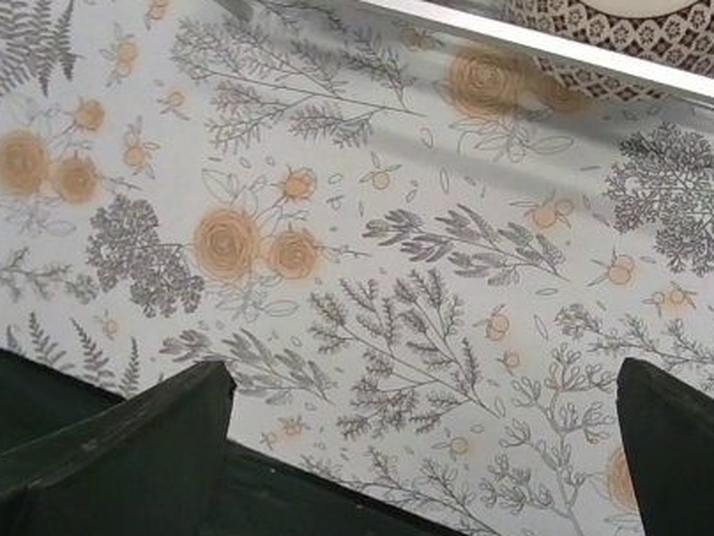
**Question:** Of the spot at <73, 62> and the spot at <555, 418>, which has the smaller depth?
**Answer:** the spot at <555, 418>

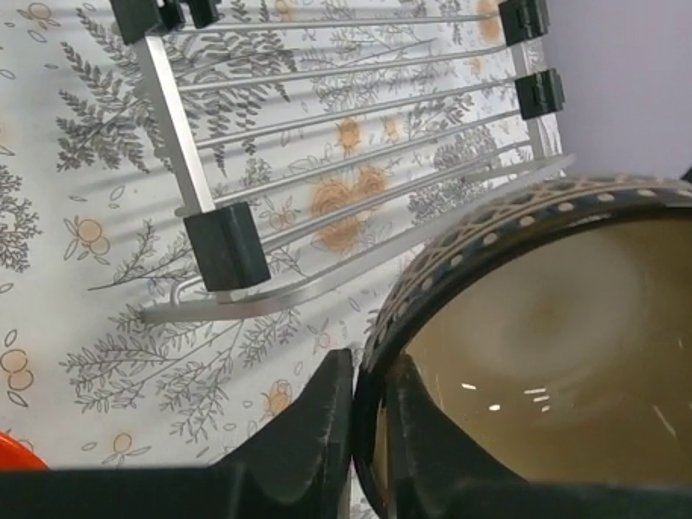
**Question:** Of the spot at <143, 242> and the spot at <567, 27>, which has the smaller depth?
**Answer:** the spot at <143, 242>

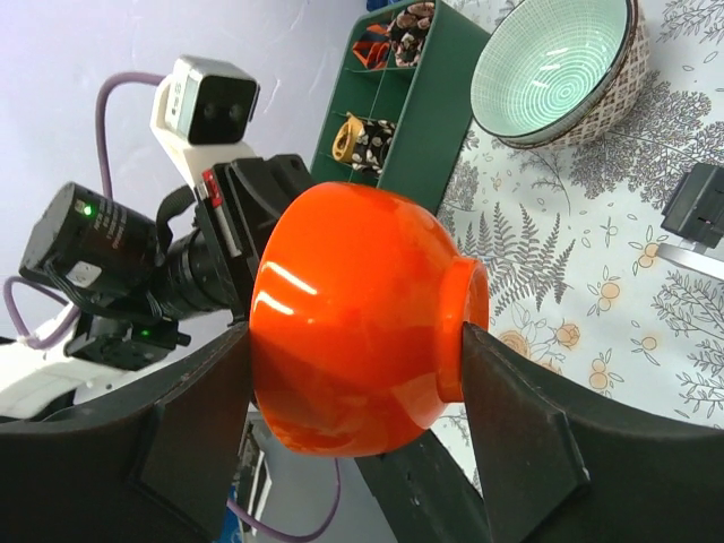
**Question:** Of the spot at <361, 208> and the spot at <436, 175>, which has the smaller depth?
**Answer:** the spot at <361, 208>

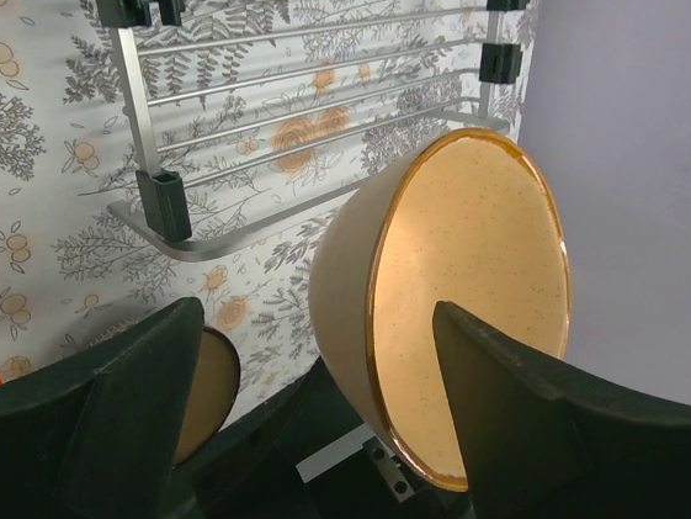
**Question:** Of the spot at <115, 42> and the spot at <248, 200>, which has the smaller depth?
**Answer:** the spot at <115, 42>

